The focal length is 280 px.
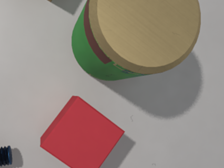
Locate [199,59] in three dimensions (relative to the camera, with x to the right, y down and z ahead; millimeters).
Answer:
(94, -27, 301)

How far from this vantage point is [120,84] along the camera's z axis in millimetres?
278

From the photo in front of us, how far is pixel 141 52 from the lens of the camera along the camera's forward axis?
16.8 cm

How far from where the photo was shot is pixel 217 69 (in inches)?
12.03

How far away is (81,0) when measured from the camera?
271 mm

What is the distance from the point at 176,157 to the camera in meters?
0.290

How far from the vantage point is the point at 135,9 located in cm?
16.7

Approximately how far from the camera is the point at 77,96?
0.735 feet

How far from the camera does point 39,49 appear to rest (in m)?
0.260
